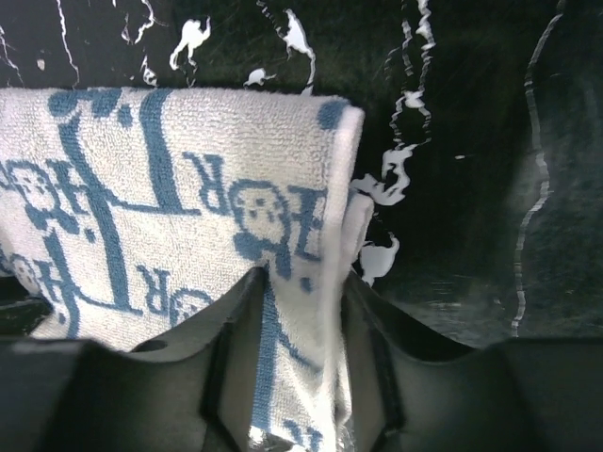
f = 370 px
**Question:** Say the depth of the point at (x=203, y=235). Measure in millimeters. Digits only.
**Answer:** 144

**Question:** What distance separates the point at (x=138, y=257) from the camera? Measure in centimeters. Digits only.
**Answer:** 16.2

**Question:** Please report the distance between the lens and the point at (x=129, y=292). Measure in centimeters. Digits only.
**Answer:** 17.2

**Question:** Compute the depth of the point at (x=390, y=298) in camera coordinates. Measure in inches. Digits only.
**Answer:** 5.9

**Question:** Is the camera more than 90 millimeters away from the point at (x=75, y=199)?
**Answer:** yes

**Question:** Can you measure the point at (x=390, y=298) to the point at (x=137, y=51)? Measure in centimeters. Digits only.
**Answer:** 14.3

